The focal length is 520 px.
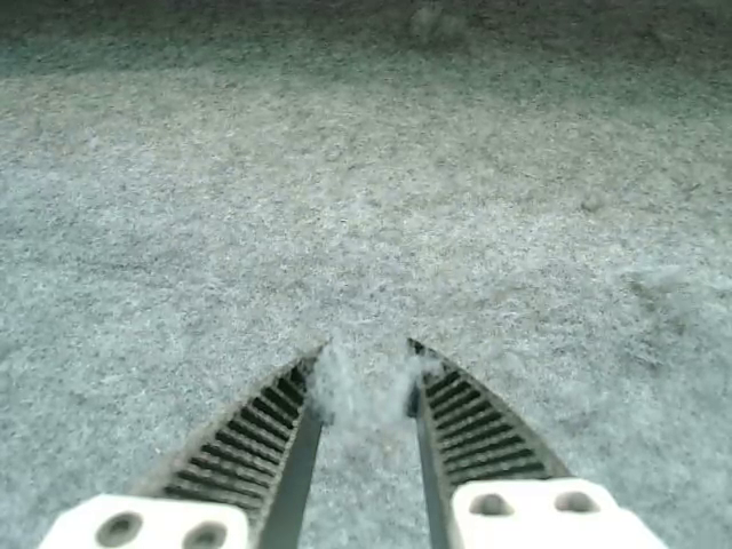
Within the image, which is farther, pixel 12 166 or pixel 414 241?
pixel 12 166

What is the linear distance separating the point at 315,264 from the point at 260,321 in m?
0.037

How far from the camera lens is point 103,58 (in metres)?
0.330

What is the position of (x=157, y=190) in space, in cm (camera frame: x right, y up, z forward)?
(-10.6, 4.1, 26.3)

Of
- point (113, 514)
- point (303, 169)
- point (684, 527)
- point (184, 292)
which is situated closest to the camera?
point (113, 514)

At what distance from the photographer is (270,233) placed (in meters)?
0.246

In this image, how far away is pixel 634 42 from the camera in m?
0.334

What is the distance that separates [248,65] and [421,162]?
5.31 inches

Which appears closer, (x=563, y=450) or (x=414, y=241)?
(x=563, y=450)

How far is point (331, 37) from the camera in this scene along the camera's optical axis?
34.1 cm

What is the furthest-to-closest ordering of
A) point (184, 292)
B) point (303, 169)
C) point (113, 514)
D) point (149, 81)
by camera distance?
point (149, 81) > point (303, 169) > point (184, 292) > point (113, 514)

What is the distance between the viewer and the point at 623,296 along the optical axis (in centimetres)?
22.4

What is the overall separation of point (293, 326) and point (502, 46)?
236 mm

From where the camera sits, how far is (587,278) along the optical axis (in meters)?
0.230

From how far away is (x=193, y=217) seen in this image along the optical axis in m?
0.252

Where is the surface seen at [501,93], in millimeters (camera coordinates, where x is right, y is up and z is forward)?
(80, 105, 306)

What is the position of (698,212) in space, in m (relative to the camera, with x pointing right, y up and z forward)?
(0.161, 0.029, 0.251)

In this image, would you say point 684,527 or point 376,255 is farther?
point 376,255

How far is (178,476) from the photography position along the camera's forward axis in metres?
0.081

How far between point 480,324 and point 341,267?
0.218 feet

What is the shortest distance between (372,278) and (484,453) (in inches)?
5.68

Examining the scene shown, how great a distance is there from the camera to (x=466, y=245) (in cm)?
24.1

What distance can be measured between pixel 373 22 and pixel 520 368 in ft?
0.849
